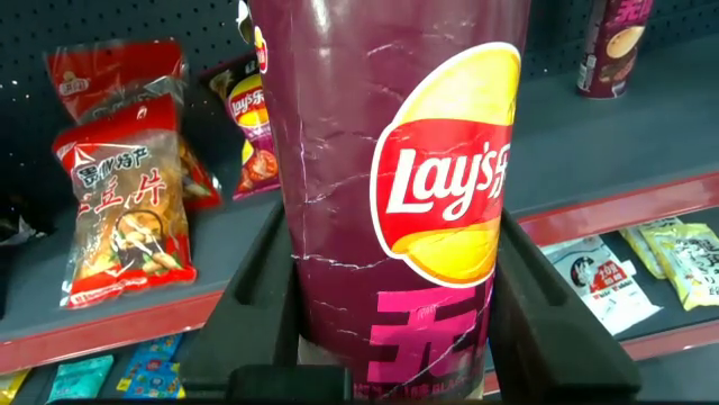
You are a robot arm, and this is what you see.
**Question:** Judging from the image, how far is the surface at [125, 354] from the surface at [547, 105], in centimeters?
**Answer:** Roughly 102.2 centimeters.

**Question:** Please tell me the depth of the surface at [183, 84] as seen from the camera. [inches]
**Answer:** Roughly 21.3 inches.

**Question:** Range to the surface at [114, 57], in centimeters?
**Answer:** Roughly 51.8 centimeters.

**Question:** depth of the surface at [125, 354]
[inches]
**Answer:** Roughly 33.4 inches.

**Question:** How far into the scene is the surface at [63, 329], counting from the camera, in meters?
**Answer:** Roughly 0.425 meters.

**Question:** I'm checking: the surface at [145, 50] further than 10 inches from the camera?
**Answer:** Yes.

